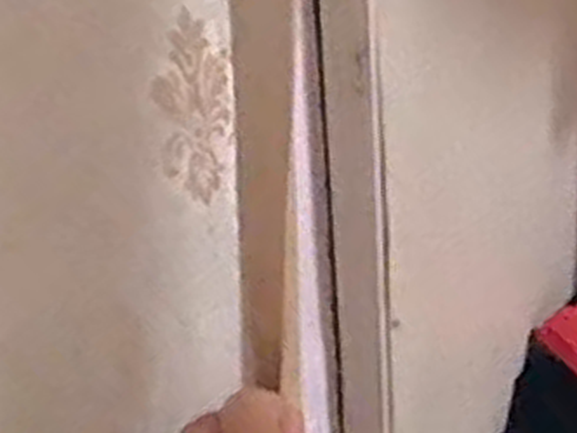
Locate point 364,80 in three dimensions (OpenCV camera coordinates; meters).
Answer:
(0.030, -0.053, 0.422)

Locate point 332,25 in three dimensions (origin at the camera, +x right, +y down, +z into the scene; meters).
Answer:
(0.017, -0.074, 0.420)

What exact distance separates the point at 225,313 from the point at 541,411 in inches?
12.79

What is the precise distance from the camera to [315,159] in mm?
446

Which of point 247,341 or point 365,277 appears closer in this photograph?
point 247,341

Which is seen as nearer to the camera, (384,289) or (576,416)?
(384,289)

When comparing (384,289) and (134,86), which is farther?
(384,289)

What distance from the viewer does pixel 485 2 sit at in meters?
0.515

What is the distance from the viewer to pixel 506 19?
545 mm

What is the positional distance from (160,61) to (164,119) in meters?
0.018

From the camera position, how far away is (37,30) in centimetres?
29.9

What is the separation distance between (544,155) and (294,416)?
288 mm

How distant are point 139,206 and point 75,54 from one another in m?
0.057

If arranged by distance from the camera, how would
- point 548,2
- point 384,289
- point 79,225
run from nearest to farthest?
1. point 79,225
2. point 384,289
3. point 548,2

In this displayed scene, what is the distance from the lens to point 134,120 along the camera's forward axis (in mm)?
339

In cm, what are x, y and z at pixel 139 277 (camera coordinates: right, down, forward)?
(-4.7, 1.9, 35.6)

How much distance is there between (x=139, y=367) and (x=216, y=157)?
0.245 ft

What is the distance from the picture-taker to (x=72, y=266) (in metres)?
0.329

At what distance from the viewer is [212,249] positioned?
0.386 metres

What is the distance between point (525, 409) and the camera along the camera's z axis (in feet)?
2.158

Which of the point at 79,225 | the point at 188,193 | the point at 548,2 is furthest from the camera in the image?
the point at 548,2

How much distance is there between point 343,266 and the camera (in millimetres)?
462

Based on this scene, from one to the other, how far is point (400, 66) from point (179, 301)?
139 mm
